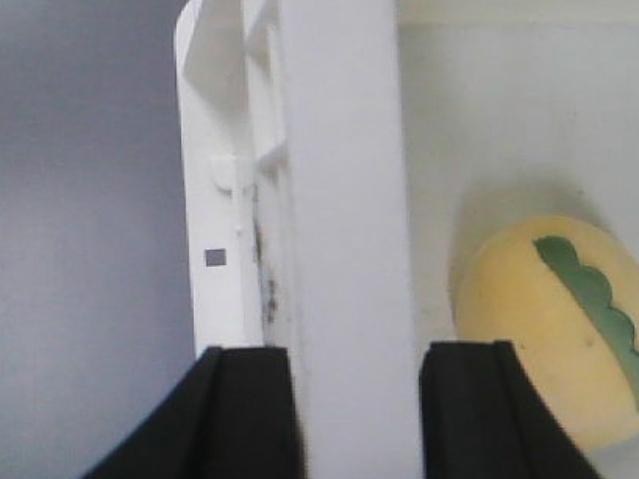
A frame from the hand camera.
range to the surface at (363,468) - 8.9 cm
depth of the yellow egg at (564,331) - 27.1 cm
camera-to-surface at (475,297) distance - 29.0 cm
